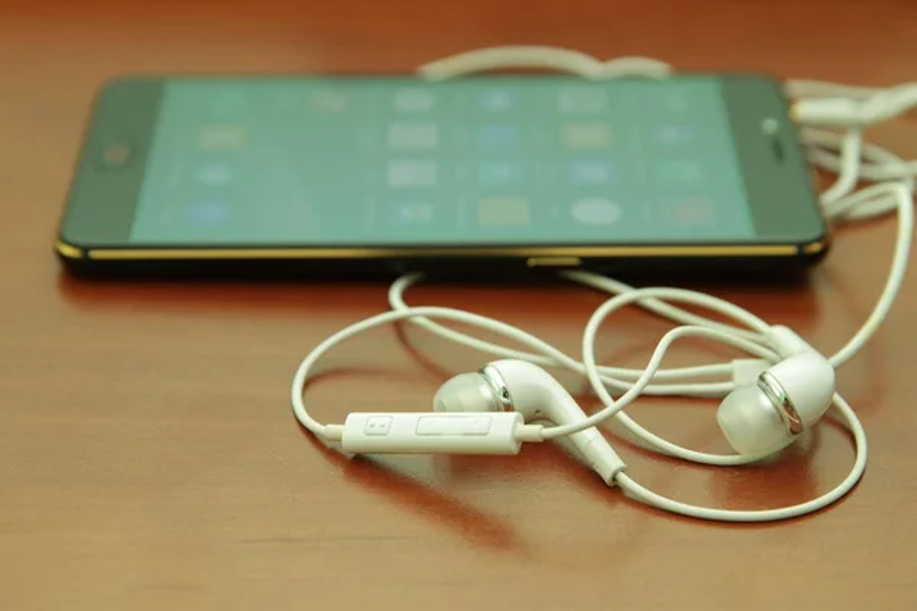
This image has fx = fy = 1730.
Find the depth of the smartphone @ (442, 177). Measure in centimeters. 32.1 centimeters
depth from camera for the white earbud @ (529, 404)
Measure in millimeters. 282 millimeters
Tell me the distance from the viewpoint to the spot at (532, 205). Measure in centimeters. 31.5 centimeters
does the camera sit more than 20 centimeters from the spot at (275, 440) yes
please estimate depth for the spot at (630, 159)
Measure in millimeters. 324 millimeters
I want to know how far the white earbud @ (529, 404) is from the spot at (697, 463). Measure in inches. 1.1 inches
